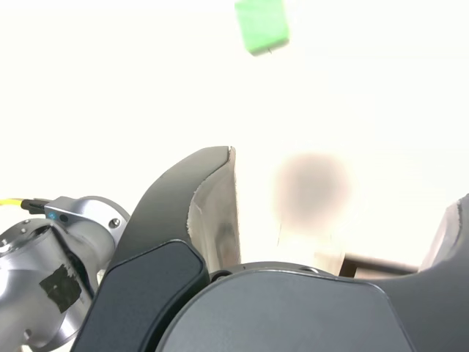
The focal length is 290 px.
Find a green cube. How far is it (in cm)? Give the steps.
Pixel: (261, 27)
Edge pixels: (240, 29), (286, 19)
Size in the image = sqrt((286 - 240)^2 + (29 - 19)^2) = 47 px
Physical size ≈ 4.1 cm
Distance from the camera = focal length * physical size / size in the image = 290 * 4.1 / 47 = 25.3 cm
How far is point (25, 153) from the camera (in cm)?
35.7
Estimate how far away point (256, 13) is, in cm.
25.3
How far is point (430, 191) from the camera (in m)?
0.295
